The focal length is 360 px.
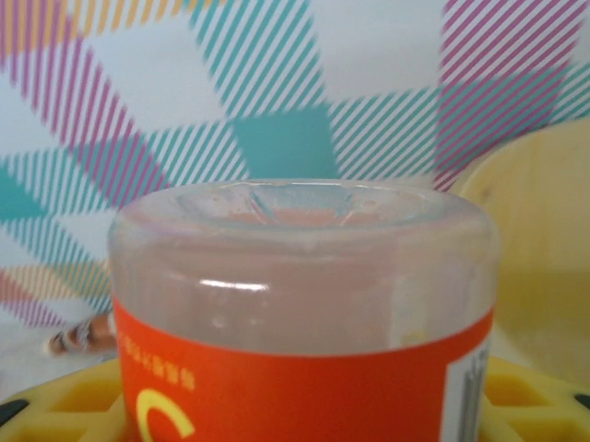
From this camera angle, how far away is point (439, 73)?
269 millimetres

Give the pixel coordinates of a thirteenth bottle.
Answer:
(303, 275)

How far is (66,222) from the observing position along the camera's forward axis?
442 mm

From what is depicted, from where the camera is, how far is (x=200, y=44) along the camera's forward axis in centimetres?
27.0

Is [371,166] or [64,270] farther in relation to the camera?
[64,270]

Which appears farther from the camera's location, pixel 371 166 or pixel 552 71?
pixel 371 166

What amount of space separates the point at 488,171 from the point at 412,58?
10.1cm

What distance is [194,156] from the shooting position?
348mm

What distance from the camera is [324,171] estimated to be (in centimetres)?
34.8

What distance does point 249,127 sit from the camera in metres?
0.32

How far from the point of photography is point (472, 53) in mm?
257

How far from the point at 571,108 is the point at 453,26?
12.1cm

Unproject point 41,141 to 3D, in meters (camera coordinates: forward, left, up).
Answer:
(0.353, 0.245, 0.080)

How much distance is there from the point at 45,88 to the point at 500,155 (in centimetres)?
37.7

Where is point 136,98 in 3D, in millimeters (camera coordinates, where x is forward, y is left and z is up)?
(308, 132, 106)

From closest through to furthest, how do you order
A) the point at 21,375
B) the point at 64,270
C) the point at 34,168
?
the point at 34,168
the point at 64,270
the point at 21,375

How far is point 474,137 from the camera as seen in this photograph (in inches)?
12.03

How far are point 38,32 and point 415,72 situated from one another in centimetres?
28.9
